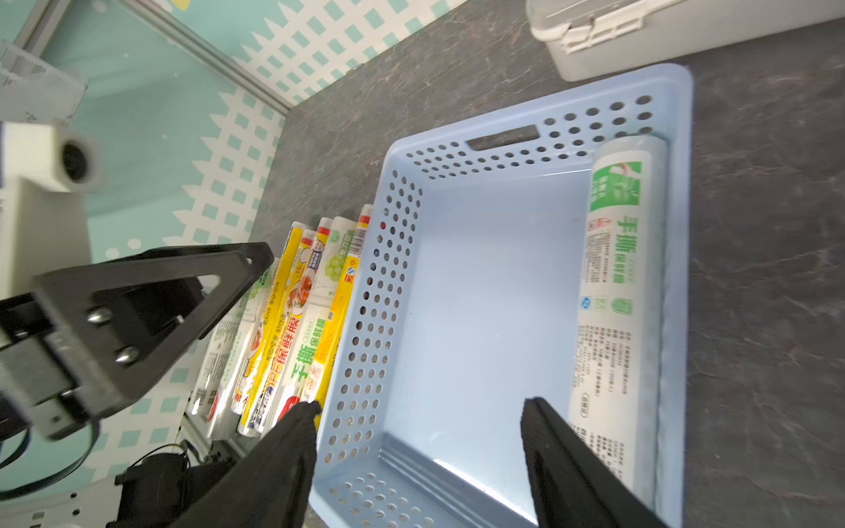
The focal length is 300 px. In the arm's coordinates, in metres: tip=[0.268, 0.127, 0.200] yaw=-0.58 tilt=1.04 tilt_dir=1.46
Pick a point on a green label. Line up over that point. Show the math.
Green label: at (614, 189)
Going straight down, the gripper lands at: (563, 409)
Offset right in the picture ≈ 0.070 m
Offset up in the picture ≈ 0.136 m
Picture right, in the arm's axes = (cos(yaw), sin(yaw)) = (cos(-0.58), sin(-0.58)) = (0.836, -0.548)
Picture up, in the arm's axes = (-sin(yaw), cos(yaw)) = (0.548, 0.836)
Move = offset right × picture right + offset up × picture up = 0.070 × (0.836, -0.548) + 0.136 × (0.548, 0.836) = (0.133, 0.075) m
Goal = tip + move = (0.268, 0.127) + (0.133, 0.075) = (0.401, 0.202) m
Distance to move = √(0.133² + 0.075²) = 0.153 m
Lined up already (within 0.02 m)? 0.153 ≥ 0.02, so no
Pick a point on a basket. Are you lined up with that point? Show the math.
Basket: at (462, 327)
Going straight down, the gripper lands at: (563, 409)
Offset right in the picture ≈ -0.086 m
Offset up in the picture ≈ 0.071 m
Picture right, in the arm's axes = (cos(yaw), sin(yaw)) = (cos(-0.58), sin(-0.58)) = (0.836, -0.548)
Picture up, in the arm's axes = (-sin(yaw), cos(yaw)) = (0.548, 0.836)
Move = offset right × picture right + offset up × picture up = -0.086 × (0.836, -0.548) + 0.071 × (0.548, 0.836) = (-0.033, 0.106) m
Goal = tip + move = (0.268, 0.127) + (-0.033, 0.106) = (0.235, 0.233) m
Distance to move = √((-0.033)² + 0.106²) = 0.111 m
Lined up (within 0.02 m)? 0.111 ≥ 0.02, so no
